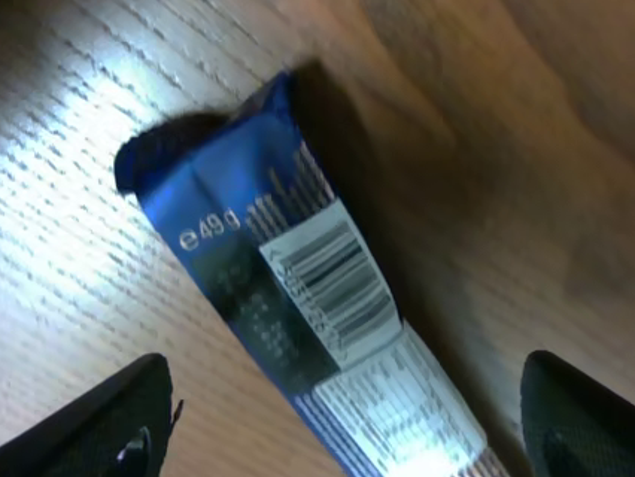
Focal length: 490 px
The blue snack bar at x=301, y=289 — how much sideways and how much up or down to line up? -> 0.007 m left / 0.021 m up
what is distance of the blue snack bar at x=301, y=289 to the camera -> 0.089 m
